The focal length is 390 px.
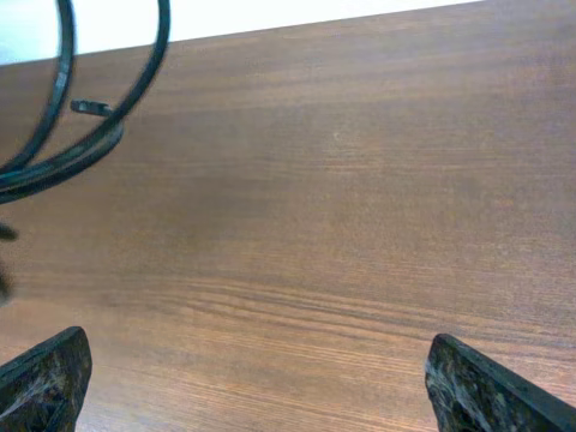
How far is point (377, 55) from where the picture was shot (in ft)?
1.643

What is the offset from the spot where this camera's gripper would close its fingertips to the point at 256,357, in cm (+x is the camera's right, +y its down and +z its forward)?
(-2.5, 10.3, 28.3)

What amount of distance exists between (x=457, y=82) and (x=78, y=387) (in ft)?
1.584

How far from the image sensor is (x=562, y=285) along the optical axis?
34.7 centimetres

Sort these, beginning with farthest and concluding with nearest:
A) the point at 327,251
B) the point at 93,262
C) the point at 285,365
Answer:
the point at 93,262
the point at 327,251
the point at 285,365

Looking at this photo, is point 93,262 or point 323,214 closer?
point 323,214

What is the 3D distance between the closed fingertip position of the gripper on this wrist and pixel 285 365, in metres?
0.294

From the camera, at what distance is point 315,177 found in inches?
17.63

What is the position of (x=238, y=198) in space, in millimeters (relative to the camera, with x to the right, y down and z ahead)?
(-60, -21, 459)

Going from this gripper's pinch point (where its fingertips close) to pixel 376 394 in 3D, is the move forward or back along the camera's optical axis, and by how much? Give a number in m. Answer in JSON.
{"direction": "forward", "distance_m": 0.248}

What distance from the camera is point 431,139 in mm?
434

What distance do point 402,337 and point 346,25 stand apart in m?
0.411

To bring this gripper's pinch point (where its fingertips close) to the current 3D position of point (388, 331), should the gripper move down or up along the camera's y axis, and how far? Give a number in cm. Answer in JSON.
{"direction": "down", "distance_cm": 7.1}

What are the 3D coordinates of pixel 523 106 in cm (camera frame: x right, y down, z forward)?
(24.8, -11.6, 42.6)

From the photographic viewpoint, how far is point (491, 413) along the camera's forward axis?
0.075 meters

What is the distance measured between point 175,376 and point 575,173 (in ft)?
1.427

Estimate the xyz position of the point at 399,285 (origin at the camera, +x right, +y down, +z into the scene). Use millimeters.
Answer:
(104, 65, 377)

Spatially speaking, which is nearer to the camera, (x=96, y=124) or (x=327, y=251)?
(x=327, y=251)

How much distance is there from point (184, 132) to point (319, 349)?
0.333 m

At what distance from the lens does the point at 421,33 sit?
19.65 inches

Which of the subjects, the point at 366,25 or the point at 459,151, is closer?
the point at 459,151

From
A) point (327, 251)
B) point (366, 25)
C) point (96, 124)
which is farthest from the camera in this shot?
point (96, 124)

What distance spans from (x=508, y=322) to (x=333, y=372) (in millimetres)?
156

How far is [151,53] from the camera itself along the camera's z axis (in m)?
0.594

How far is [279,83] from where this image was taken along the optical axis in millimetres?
521

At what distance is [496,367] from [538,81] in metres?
0.459

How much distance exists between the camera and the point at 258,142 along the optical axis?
0.487 metres
